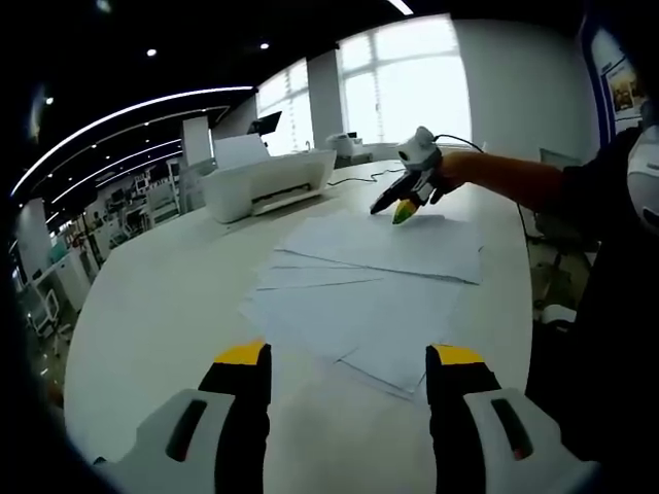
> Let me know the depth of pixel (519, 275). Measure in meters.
About 0.212 meters from the camera.
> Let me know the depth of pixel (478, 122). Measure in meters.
About 1.658 meters from the camera.
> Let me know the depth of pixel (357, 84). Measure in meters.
About 2.364 meters from the camera.
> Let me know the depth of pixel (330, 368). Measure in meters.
About 0.146 meters from the camera.
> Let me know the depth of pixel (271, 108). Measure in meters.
About 3.552 meters from the camera.
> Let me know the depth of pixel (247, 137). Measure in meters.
About 0.779 meters from the camera.
